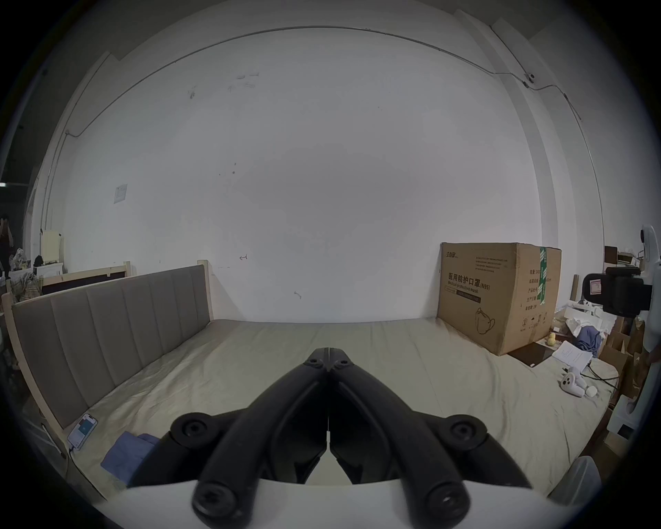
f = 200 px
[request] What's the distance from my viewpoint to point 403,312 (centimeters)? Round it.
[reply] 119 cm
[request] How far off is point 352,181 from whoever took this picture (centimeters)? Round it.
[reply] 111 cm
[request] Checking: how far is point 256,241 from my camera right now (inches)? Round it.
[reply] 44 in
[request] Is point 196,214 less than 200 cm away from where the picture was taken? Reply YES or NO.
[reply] YES
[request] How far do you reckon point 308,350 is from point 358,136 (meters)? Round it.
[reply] 1.26 m
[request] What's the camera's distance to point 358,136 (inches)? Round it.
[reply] 42 in
